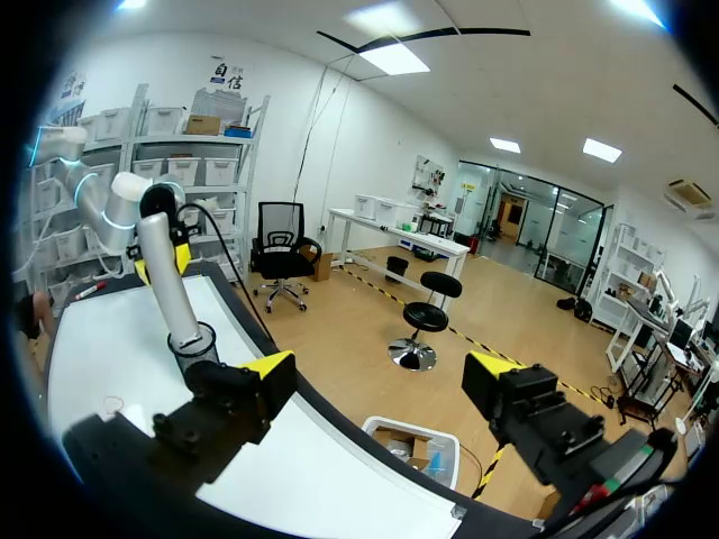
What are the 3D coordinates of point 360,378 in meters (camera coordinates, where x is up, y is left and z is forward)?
(-0.695, 0.101, 1.389)

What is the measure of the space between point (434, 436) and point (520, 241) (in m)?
5.581

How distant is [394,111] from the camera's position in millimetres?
3309

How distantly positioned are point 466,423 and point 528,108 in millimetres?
3644

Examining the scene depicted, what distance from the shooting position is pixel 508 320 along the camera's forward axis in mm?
2506

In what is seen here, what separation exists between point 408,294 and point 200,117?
2867mm

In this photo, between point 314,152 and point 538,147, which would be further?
point 538,147

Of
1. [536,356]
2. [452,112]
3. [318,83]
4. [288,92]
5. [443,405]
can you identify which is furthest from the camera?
[452,112]

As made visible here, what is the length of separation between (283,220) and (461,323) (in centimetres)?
200.0

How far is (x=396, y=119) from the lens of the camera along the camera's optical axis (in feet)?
11.149

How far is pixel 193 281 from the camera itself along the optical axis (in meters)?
0.578

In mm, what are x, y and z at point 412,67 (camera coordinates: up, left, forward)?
(2146, -392, 1812)

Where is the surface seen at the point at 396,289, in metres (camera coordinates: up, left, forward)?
(-0.232, -0.238, 2.803)

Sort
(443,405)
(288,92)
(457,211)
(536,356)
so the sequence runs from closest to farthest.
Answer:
(443,405) < (536,356) < (288,92) < (457,211)

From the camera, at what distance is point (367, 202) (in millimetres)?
2353

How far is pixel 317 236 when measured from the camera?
121.73 inches

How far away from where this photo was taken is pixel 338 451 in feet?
0.847

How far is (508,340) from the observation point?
2.063 metres

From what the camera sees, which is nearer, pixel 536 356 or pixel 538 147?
pixel 536 356

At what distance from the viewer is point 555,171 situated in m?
4.095

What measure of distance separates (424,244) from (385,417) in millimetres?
1392

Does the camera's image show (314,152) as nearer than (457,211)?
Yes

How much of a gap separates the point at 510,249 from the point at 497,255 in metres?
0.385
